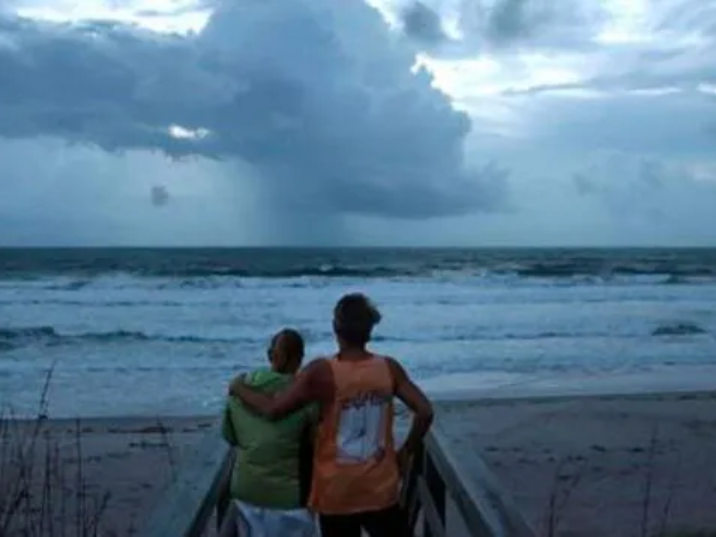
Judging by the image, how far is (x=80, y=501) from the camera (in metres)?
5.81

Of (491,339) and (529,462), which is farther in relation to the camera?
(491,339)

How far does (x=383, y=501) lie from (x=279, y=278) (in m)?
49.2

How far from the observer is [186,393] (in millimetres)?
19660

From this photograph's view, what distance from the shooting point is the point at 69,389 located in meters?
20.1

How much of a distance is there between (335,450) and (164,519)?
121cm

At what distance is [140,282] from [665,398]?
32945 millimetres

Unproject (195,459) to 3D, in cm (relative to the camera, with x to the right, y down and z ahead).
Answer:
(-59, 70, 442)

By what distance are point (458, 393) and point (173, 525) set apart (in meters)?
16.6

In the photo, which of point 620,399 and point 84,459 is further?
point 620,399

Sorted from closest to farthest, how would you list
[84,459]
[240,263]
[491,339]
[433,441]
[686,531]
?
[433,441] → [686,531] → [84,459] → [491,339] → [240,263]

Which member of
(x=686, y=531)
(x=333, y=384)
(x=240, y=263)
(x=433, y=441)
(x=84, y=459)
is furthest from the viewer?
(x=240, y=263)

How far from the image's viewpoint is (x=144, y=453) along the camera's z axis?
13371 millimetres

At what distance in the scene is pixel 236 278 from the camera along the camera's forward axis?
50.9 meters

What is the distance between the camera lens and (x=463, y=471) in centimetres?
444

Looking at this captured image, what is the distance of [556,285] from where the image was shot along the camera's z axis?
165ft

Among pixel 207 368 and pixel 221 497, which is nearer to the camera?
pixel 221 497

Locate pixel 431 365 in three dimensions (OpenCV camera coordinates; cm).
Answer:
(146, 193, 2410)

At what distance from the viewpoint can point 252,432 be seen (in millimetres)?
4761

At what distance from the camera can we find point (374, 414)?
4.46m

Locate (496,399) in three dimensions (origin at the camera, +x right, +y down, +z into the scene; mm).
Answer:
(2101, 1999, 18475)

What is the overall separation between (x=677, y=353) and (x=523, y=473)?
1535 centimetres

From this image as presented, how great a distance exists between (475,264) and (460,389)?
52.2 meters
